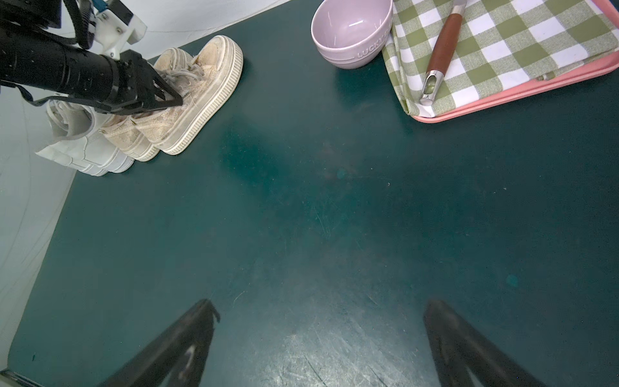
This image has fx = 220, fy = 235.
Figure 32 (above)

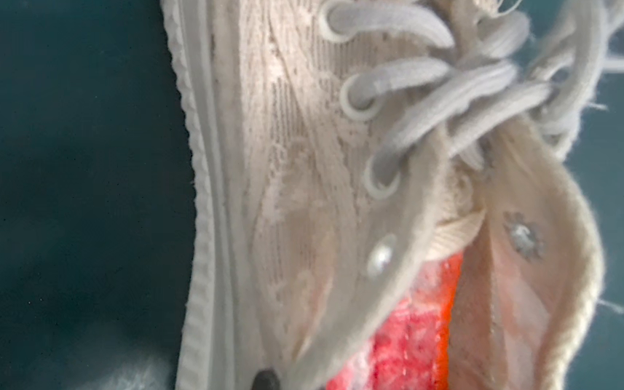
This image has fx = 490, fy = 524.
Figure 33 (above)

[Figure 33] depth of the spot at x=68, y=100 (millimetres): 119
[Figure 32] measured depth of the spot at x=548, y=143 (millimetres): 235
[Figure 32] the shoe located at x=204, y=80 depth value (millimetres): 422
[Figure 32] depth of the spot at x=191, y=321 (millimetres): 77
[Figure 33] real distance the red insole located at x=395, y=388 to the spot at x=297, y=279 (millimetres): 32
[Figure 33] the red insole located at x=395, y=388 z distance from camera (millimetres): 113
